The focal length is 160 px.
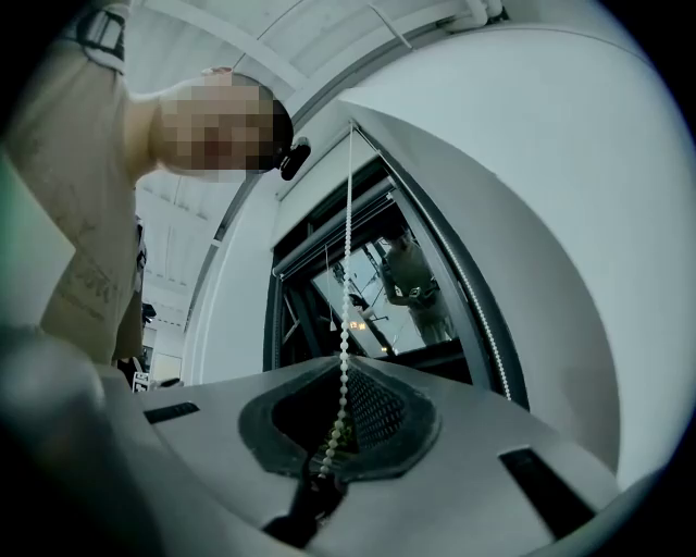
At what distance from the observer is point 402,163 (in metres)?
0.433

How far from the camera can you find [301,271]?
787 millimetres

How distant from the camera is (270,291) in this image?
0.796 metres

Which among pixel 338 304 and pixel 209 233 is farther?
pixel 209 233

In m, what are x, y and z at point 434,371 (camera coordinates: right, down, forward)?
(0.494, 0.529, 0.781)

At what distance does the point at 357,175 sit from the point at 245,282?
0.693m

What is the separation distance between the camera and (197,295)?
2.514 m

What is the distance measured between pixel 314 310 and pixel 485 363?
828 mm

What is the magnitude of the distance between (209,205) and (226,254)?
50.01 inches

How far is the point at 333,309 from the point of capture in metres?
1.040

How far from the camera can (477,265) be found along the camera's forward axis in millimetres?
252

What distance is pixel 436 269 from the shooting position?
0.341 metres

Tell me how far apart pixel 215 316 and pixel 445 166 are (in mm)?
779

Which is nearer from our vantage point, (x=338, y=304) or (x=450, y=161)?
(x=450, y=161)

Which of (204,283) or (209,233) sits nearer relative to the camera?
(209,233)

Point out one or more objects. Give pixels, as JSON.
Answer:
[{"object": "chain", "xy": [346, 272]}]

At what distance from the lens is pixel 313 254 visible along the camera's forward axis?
70.4cm

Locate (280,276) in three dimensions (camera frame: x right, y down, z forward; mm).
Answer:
(-349, 0, 837)
